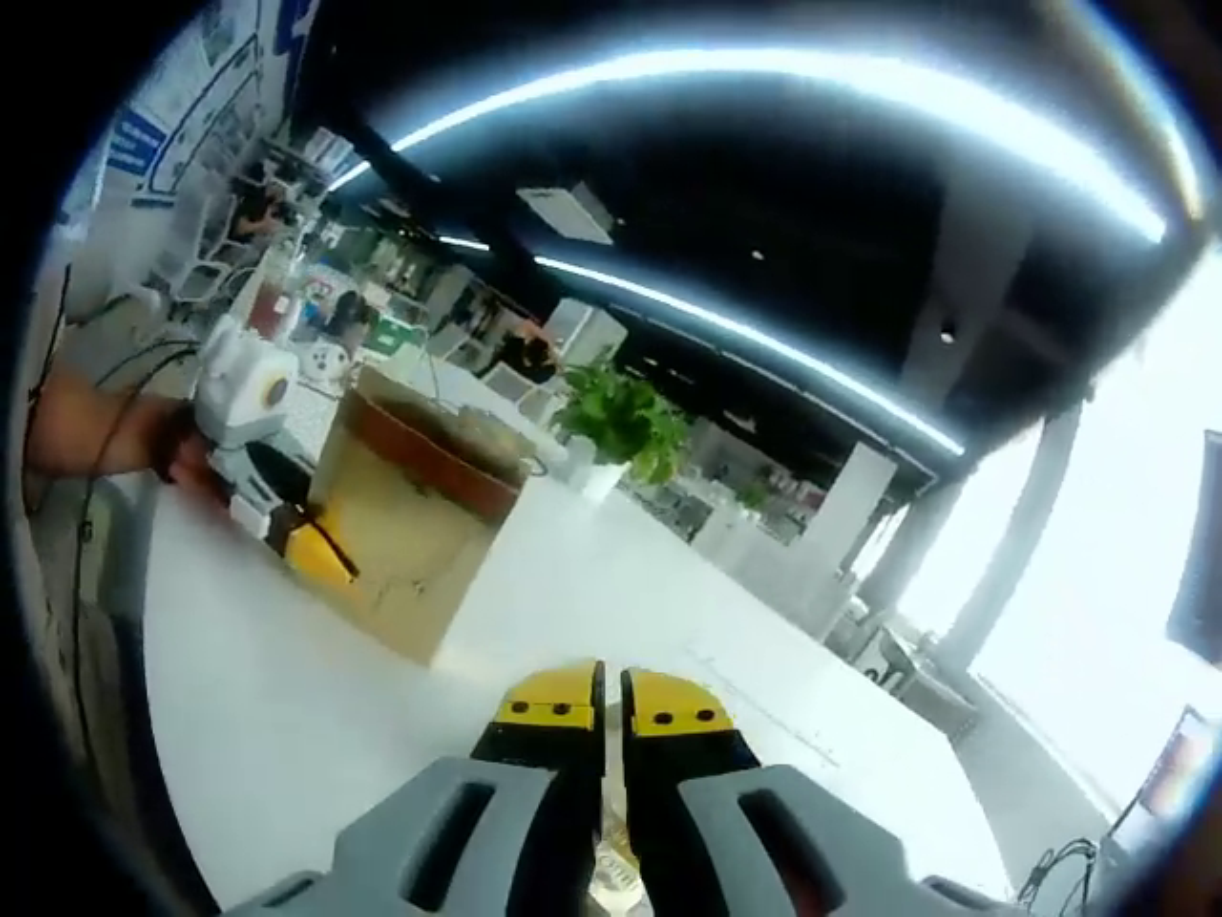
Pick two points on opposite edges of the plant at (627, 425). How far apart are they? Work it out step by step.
Actual span ≈ 34.6 cm
Endpoints: (567, 372), (677, 470)
Span in pixels = sqrt((677 - 567)^2 + (470 - 372)^2) = 147 px
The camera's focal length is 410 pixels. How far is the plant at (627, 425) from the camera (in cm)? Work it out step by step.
Depth = focal length * actual span / span in pixels = 410 * 34.6 / 147 = 96.5 cm
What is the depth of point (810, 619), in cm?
103.3
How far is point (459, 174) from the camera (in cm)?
367.8
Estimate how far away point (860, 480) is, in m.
4.785
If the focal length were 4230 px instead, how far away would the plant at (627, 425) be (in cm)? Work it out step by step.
Depth = focal length * actual span / span in pixels = 4230 * 34.6 / 147 = 995.6 cm
